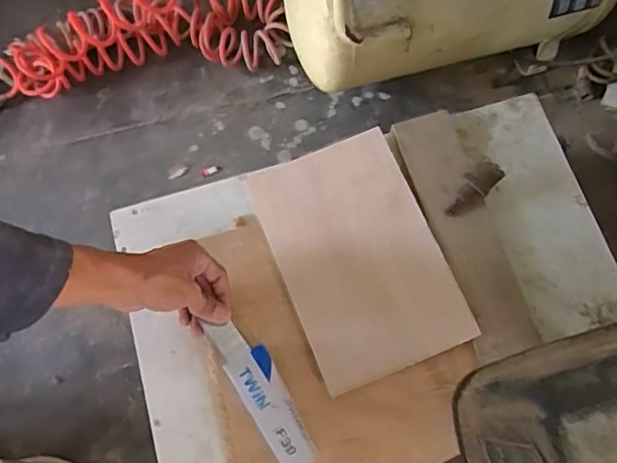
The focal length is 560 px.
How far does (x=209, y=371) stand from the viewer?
0.620 metres

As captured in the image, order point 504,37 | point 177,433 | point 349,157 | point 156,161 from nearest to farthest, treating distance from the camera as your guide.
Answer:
1. point 177,433
2. point 349,157
3. point 504,37
4. point 156,161

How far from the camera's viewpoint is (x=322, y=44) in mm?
753

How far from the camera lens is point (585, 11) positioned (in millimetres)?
814

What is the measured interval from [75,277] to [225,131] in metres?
0.546

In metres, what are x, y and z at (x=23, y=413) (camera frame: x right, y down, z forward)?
(-0.428, 0.274, 0.834)

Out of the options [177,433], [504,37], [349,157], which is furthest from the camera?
[504,37]

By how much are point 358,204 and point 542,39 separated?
1.493 feet

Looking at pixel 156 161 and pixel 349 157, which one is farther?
pixel 156 161

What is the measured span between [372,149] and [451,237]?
0.137 metres

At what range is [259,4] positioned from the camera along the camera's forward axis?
0.957 metres

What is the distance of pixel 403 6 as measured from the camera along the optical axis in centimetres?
73.7

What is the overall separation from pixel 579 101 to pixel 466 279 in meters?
0.487

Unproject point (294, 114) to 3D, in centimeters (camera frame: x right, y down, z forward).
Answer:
(-2.3, -19.9, 94.6)

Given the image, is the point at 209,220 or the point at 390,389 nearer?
the point at 390,389

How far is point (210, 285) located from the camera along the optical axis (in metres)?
0.592

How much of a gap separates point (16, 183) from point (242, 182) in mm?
489

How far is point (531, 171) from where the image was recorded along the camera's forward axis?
66.3 cm

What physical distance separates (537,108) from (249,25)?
0.501 m

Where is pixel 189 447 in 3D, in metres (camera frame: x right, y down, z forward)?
(-0.128, 0.231, 0.593)

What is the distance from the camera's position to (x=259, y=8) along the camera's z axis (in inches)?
37.61

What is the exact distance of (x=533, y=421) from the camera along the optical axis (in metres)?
0.256

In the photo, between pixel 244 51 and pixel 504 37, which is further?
pixel 244 51
